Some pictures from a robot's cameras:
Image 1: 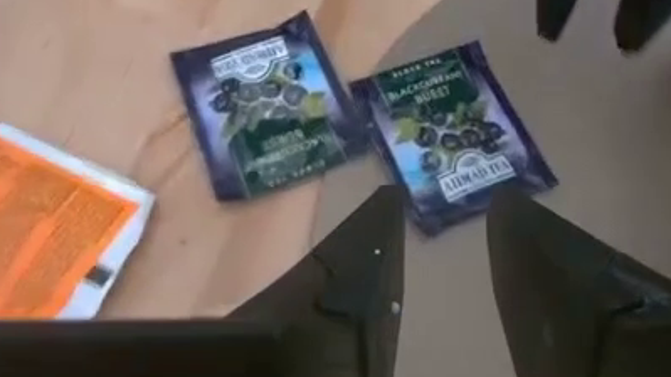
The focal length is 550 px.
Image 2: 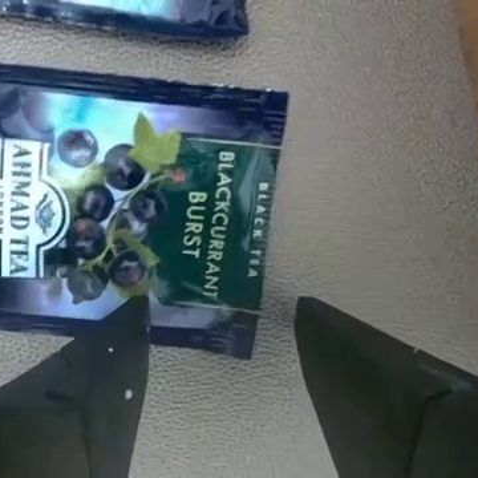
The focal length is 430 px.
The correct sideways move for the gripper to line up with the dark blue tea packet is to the left.
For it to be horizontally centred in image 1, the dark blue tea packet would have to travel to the left.
